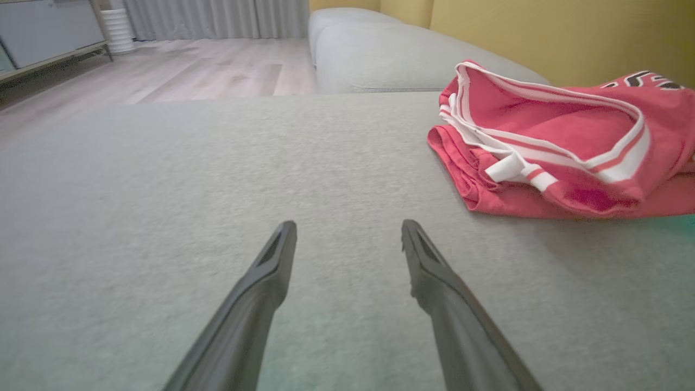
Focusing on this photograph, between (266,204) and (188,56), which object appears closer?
(266,204)

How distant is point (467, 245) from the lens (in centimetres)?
16.5

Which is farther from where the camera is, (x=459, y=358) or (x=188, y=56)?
(x=188, y=56)

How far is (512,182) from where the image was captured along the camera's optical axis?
0.174 meters

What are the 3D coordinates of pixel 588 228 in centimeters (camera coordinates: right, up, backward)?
(16.6, -1.4, -17.8)

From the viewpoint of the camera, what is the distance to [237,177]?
0.209 meters

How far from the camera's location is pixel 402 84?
0.587 meters

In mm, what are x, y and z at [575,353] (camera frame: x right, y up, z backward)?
(114, -72, -127)

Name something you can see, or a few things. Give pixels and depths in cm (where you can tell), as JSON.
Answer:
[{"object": "grey sofa cushion", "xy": [163, 190], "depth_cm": 19.8}, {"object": "garment", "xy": [559, 146]}]

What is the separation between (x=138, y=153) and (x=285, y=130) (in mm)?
137

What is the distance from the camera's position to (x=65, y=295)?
137 millimetres

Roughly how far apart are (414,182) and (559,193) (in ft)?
0.298

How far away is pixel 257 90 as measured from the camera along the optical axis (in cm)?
157.5

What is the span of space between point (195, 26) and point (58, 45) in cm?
167.0

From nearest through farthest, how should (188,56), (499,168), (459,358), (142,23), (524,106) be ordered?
(459,358)
(499,168)
(524,106)
(188,56)
(142,23)

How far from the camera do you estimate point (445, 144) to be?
22.3 cm

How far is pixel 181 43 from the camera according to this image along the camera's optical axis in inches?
108.83

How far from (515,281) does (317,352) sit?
116 mm
